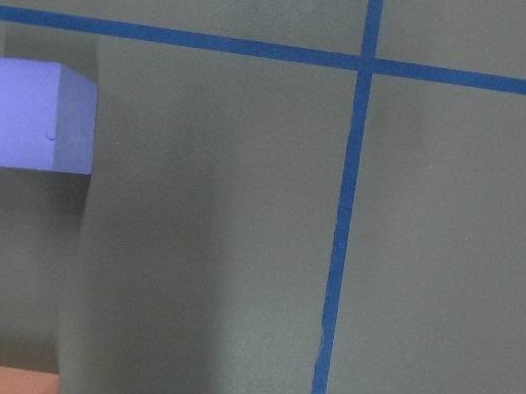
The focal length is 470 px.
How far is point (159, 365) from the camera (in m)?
0.326
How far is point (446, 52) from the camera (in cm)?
32.3
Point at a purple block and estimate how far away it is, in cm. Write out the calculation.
Location: (19, 112)
Opposite edges: (17, 166), (26, 61)
Size in the image = sqrt((26 - 17)^2 + (166 - 61)^2) = 105 px
Actual size: about 5.9 cm
Distance from the camera = focal length * actual size / size in the image = 470 * 5.9 / 105 = 26.4 cm
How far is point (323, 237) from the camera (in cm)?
32.5
